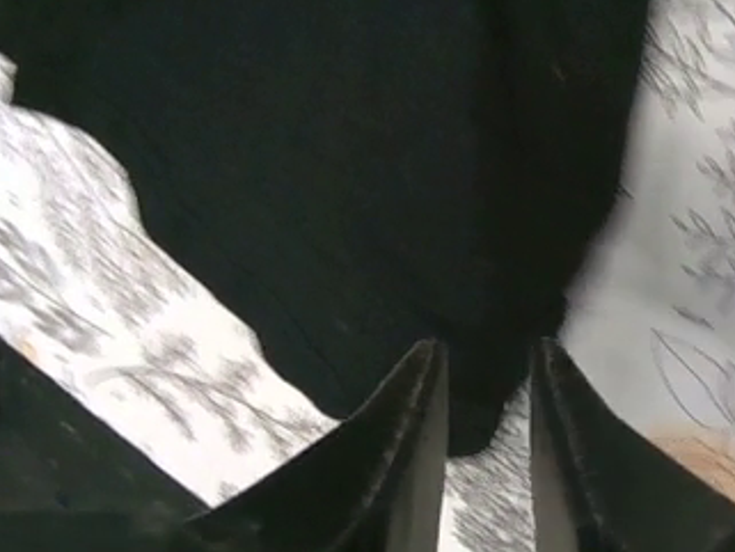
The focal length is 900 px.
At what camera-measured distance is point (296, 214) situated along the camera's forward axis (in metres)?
0.227

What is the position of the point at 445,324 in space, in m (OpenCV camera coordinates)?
(0.018, 0.011, 0.206)

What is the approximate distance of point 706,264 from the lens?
0.581ft

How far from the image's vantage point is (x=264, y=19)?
0.215 metres

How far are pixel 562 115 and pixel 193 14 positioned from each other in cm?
10.1

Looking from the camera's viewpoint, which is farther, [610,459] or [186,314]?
[186,314]

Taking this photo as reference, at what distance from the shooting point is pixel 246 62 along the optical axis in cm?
22.3

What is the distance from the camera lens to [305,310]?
23.3cm

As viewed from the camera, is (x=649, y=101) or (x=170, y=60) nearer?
(x=649, y=101)

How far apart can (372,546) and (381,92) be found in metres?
0.145

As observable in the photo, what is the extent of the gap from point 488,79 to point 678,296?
0.061m

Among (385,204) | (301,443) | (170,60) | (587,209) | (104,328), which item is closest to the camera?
(587,209)

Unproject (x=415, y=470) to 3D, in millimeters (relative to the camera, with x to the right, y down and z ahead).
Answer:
(5, 21, 96)

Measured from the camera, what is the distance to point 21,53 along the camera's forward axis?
27.3 cm

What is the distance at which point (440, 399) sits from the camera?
0.128 m

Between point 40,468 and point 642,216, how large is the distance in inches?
11.17

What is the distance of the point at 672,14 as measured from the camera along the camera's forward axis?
0.543 feet

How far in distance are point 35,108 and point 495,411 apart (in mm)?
168

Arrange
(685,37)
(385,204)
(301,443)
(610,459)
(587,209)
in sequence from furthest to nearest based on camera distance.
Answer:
(301,443) > (385,204) > (587,209) > (685,37) > (610,459)

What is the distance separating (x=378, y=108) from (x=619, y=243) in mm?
62

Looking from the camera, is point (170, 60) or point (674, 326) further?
point (170, 60)

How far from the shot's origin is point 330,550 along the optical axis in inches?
2.60

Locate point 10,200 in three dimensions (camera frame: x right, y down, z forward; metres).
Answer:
(-0.121, -0.026, 0.326)
